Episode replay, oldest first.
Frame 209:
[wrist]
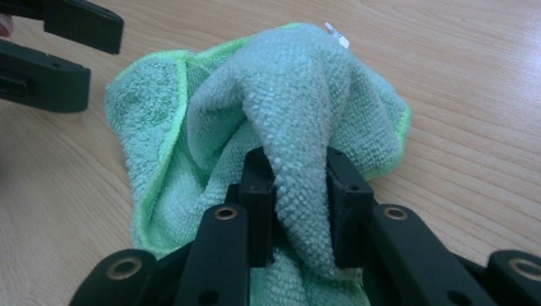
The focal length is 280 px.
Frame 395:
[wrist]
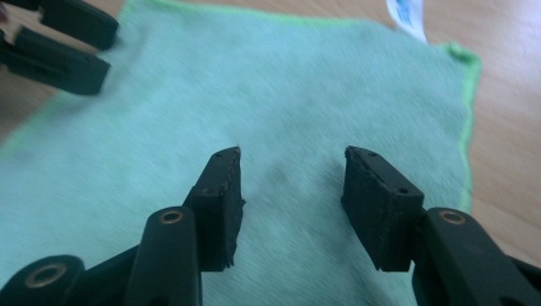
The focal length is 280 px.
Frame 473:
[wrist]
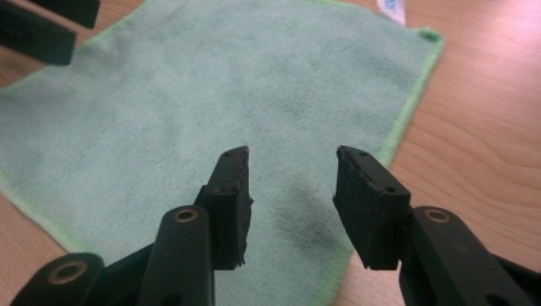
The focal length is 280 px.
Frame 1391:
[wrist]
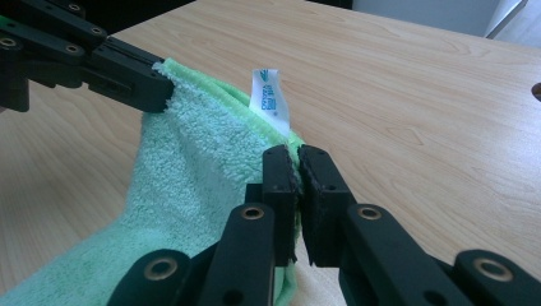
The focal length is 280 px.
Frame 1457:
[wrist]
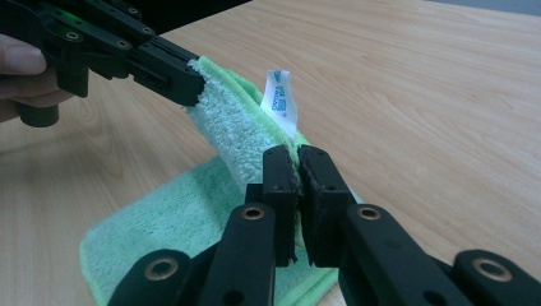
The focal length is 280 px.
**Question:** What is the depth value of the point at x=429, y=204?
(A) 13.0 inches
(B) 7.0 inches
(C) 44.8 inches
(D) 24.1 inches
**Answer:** B

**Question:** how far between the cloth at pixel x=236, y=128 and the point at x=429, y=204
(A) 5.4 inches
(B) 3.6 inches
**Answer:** A

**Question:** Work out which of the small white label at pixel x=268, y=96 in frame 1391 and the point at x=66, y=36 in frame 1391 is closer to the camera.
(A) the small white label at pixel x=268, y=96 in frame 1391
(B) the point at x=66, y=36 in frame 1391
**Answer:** A

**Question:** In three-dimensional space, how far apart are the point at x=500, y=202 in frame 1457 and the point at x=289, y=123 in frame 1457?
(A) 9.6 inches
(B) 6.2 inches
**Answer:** B

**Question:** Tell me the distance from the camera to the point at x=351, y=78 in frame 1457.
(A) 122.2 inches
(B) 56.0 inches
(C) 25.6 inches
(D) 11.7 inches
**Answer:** D

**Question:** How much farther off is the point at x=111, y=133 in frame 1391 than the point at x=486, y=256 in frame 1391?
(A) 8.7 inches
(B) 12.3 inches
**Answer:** A

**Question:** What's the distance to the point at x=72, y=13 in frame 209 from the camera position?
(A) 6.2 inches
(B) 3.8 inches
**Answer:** A

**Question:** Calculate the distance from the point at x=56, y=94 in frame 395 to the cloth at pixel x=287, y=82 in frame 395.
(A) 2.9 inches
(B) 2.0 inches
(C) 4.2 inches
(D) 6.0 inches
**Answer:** D

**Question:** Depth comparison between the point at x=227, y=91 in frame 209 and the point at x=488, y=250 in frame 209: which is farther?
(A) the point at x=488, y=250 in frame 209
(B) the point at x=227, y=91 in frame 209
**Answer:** A

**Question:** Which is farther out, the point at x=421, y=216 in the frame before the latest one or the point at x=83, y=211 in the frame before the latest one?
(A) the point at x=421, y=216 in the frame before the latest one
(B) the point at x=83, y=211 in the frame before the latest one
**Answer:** B

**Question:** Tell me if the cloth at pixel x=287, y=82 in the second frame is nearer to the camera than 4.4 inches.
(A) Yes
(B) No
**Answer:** B

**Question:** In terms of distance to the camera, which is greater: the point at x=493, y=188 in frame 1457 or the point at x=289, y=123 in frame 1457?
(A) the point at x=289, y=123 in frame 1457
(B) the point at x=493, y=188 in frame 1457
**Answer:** B

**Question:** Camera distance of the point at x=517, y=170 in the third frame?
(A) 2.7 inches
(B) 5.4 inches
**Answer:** B

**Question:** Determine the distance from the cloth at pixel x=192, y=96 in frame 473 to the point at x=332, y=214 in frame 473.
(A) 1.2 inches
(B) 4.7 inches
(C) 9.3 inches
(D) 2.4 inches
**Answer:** B

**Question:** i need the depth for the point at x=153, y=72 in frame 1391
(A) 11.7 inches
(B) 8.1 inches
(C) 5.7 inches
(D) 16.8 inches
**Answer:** C

